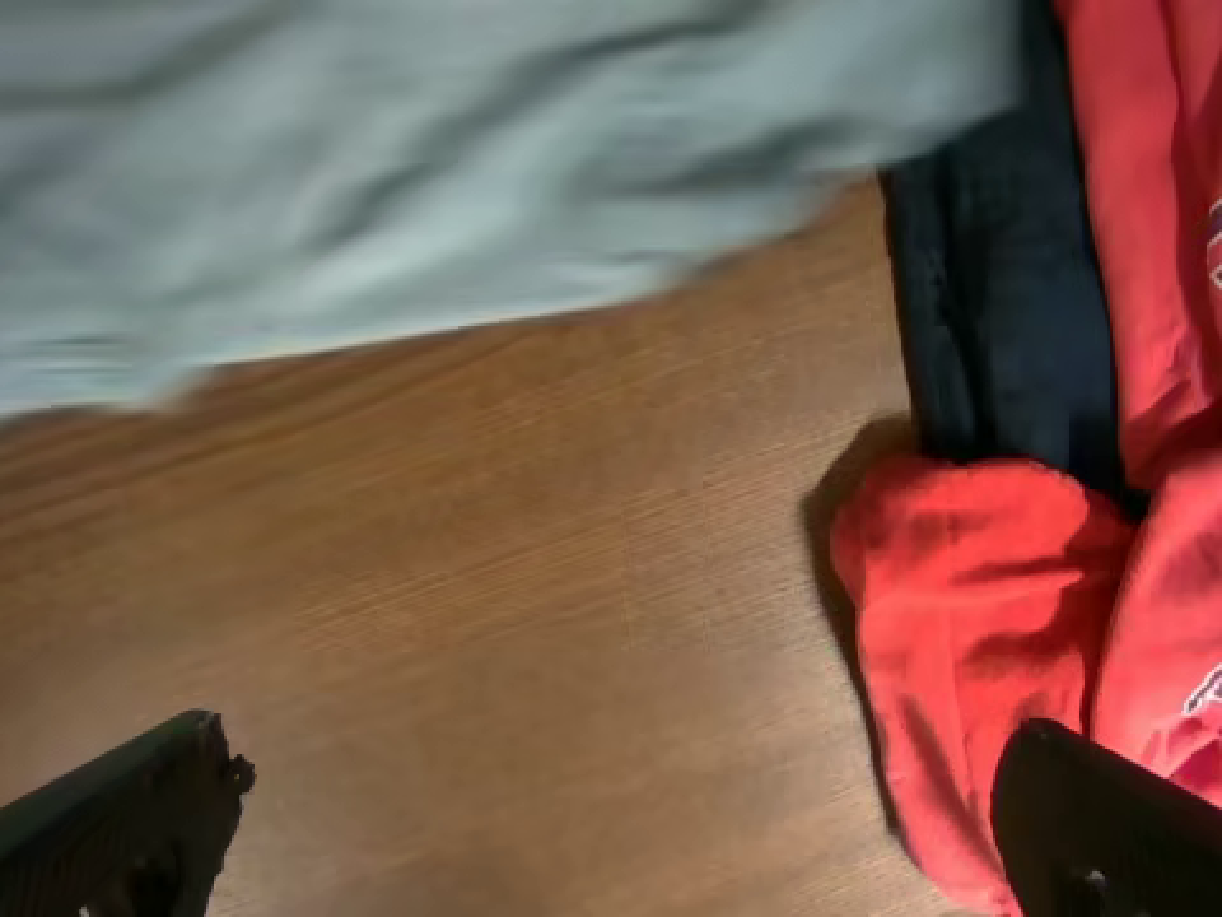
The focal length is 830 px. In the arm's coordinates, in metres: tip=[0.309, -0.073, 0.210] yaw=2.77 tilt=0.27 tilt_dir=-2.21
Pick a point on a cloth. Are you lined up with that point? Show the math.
Cloth: pixel (1213, 632)
Spot straight below the gripper: (574, 454)
Gap right in the picture ≈ 0.217 m
Gap up in the picture ≈ -0.055 m
Picture right, in the arm's axes = (cos(yaw), sin(yaw)) = (cos(2.77), sin(2.77)) = (-0.932, 0.363)
Picture up, in the arm's axes = (-sin(yaw), cos(yaw)) = (-0.363, -0.932)
Move = gap right * picture right + gap up * picture up = 0.217 * (-0.932, 0.363) + (-0.055) * (-0.363, -0.932) = (-0.182, 0.130) m
New position = tip + move = (0.309, -0.073) + (-0.182, 0.130) = (0.127, 0.057) m
Length of the move = sqrt((-0.182)^2 + 0.130^2) = 0.224 m
Lined up (within 0.02 m)? 0.224 >= 0.02, so no
